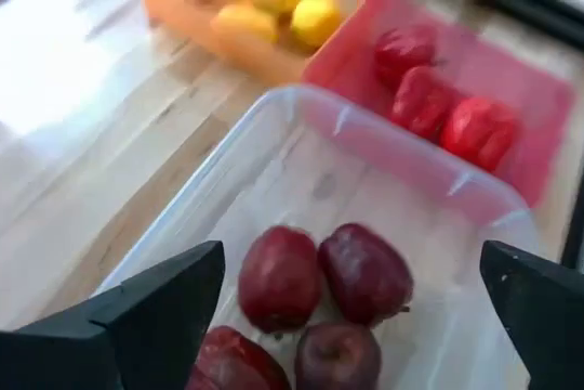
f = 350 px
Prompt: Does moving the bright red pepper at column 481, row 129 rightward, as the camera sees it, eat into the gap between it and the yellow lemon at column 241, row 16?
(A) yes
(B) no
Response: (B)

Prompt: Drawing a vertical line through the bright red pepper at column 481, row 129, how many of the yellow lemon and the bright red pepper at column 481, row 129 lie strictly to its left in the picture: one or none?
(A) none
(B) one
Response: (B)

